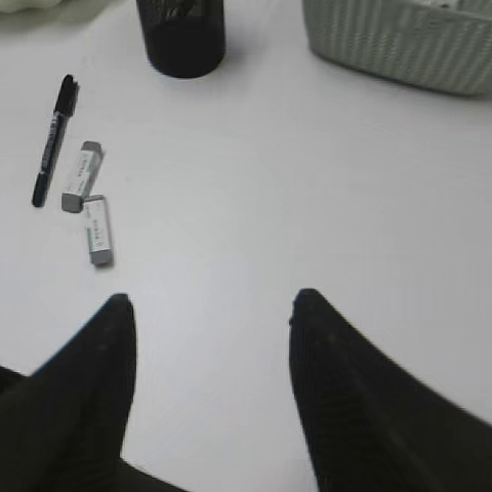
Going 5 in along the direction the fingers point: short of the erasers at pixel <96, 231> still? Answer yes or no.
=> Yes
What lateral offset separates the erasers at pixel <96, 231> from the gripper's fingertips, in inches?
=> Left: 3.2 in
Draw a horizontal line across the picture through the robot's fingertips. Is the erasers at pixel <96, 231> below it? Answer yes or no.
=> No
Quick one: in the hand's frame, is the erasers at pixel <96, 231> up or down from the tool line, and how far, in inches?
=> Down: 3.2 in
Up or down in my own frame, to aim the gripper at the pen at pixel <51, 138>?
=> Down
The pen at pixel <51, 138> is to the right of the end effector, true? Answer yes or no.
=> No
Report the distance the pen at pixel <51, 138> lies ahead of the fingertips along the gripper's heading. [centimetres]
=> 31.0 cm
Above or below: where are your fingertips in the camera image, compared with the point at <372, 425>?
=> Above
